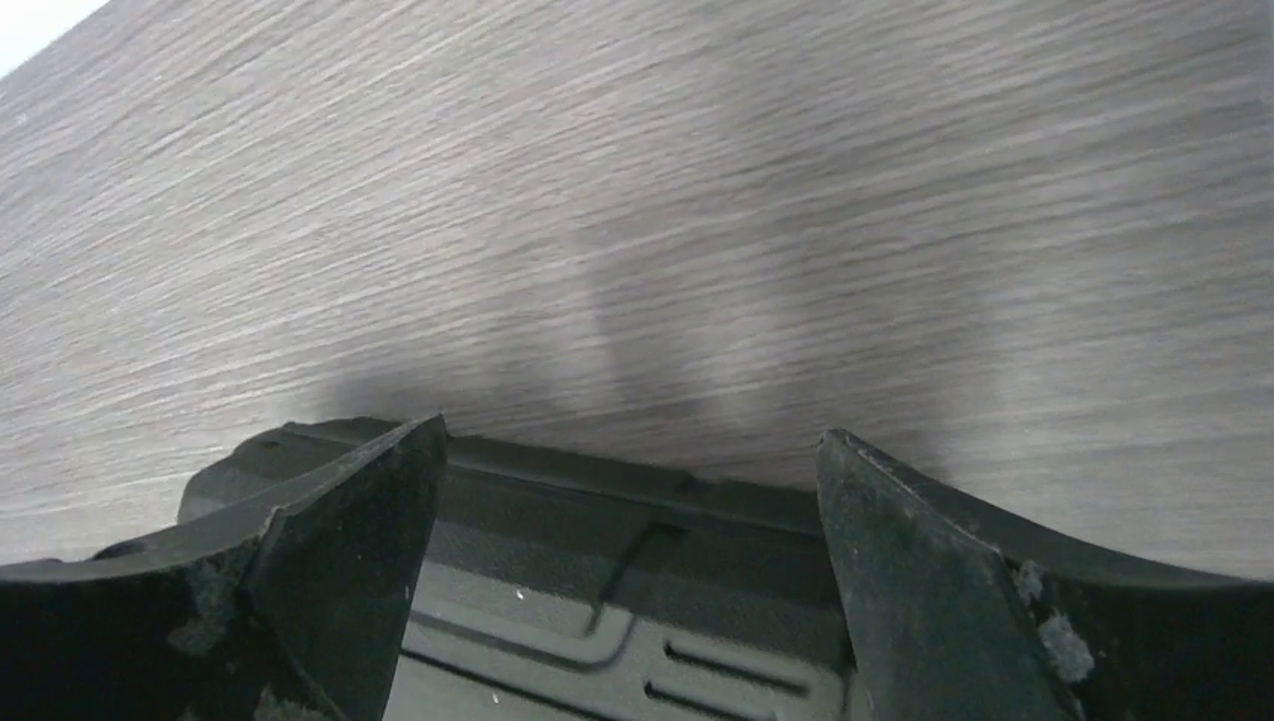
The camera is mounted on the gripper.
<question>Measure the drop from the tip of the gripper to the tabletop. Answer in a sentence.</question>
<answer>I'd estimate 56 millimeters.</answer>
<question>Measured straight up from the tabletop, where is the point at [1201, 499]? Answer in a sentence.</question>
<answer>It's 0 millimeters up.</answer>
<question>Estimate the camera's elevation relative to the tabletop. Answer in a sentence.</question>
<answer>The camera is at 185 millimeters.</answer>
